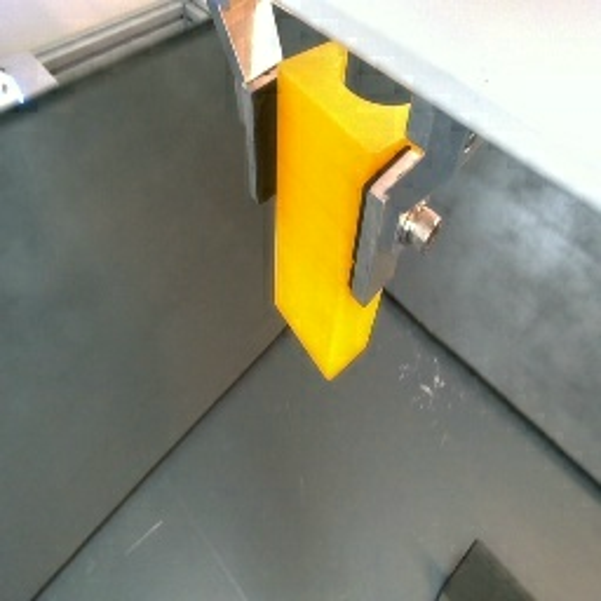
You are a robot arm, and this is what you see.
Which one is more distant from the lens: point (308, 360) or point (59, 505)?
point (308, 360)
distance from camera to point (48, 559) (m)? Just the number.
0.254
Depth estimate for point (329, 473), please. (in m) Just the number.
0.310
